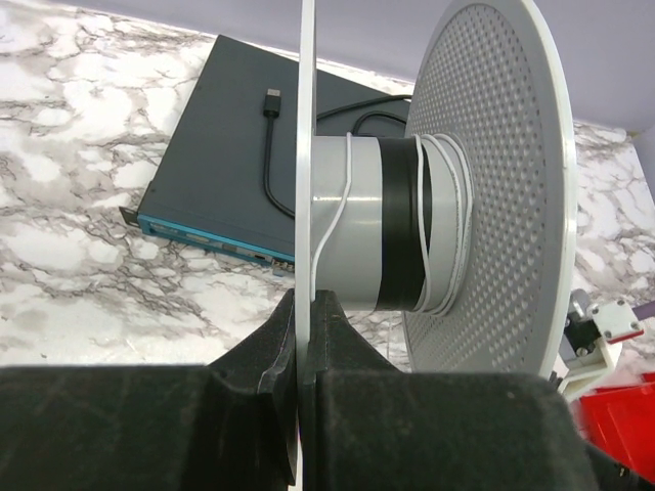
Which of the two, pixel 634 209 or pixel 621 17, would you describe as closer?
pixel 621 17

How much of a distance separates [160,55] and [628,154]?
0.83 metres

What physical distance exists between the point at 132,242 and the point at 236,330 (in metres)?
0.15

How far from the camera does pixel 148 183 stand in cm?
43.2

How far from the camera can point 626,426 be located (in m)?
0.52

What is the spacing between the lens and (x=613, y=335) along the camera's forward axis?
8.77 inches

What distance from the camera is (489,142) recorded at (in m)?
0.14

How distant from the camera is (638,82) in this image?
0.68m

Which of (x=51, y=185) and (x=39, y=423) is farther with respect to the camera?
(x=51, y=185)

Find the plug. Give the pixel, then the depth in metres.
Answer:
(272, 103), 0.502 metres

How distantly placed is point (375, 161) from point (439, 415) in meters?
0.13

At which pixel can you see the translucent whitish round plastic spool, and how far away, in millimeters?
(491, 184), 133 millimeters

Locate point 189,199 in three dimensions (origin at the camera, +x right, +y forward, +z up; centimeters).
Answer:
(-15.3, 43.7, 5.5)

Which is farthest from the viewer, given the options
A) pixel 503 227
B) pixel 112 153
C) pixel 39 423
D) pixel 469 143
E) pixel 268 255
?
pixel 112 153

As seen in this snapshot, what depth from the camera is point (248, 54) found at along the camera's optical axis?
53.7cm

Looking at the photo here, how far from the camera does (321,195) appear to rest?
148mm

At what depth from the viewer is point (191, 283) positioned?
1.465 feet

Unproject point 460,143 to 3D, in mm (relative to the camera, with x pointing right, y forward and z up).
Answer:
(51, 157, 42)

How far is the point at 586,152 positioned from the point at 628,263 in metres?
0.21
